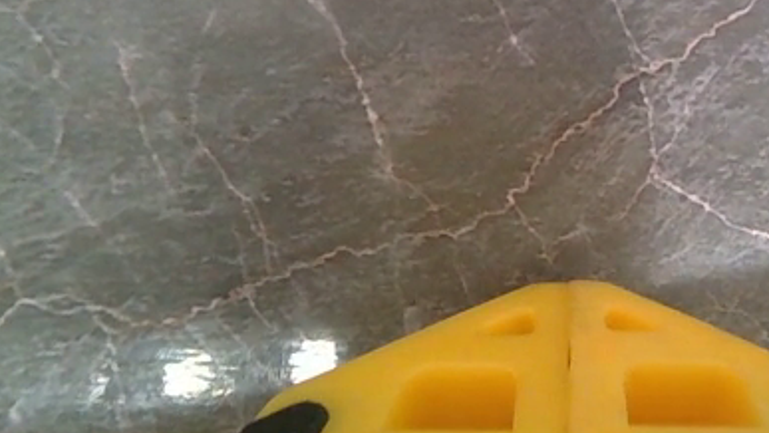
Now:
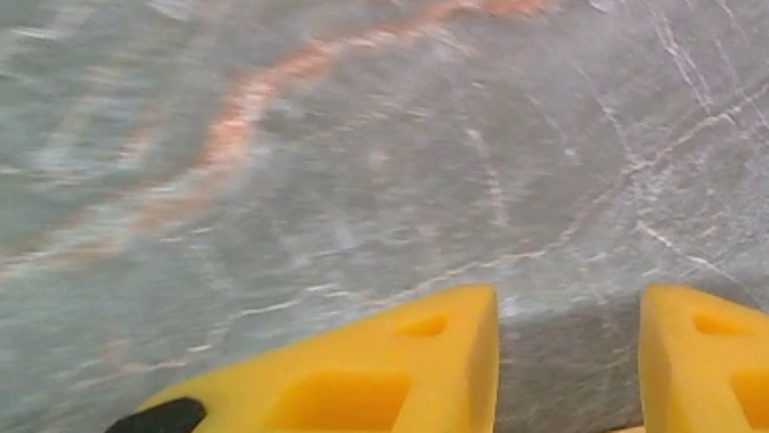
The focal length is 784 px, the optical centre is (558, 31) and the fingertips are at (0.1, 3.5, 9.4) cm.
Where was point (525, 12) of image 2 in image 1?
out of view
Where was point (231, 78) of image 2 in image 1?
out of view
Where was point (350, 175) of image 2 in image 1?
[70, 89]
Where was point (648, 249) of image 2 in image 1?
[670, 217]
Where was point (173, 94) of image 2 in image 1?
out of view
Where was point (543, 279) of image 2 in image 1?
[474, 273]
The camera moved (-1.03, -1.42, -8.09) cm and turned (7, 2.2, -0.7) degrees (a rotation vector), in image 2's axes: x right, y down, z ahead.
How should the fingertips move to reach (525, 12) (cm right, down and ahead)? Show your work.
Match in image 1: out of view, so can't triangulate
Depth ≈ 15.8 cm
Right of the camera = (x - centre x) × depth / focal length = (525 - 558) × 15.8 / 784 = -0.7 cm
Down from the camera = (y - centre y) × depth / focal length = (12 - 31) × 15.8 / 784 = -0.4 cm
From the fingertips = (right, down, depth) - fingertips = (-0.7, -0.4, 15.8) - (0.1, 3.5, 9.4) = (-0.8, -3.9, 6.4) cm
Would closing now pinch that exact spot? no
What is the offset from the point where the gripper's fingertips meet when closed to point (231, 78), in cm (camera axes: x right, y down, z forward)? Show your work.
Match in image 1: out of view, so can't triangulate
Depth ≈ 14.8 cm
Right of the camera = (x - centre x) × depth / focal length = (231 - 558) × 14.8 / 784 = -6.2 cm
Down from the camera = (y - centre y) × depth / focal length = (78 - 31) × 14.8 / 784 = 0.9 cm
From the fingertips = (right, down, depth) - fingertips = (-6.2, 0.9, 14.8) - (0.1, 3.5, 9.4) = (-6.3, -2.6, 5.4) cm
Would closing now pinch that exact spot? no
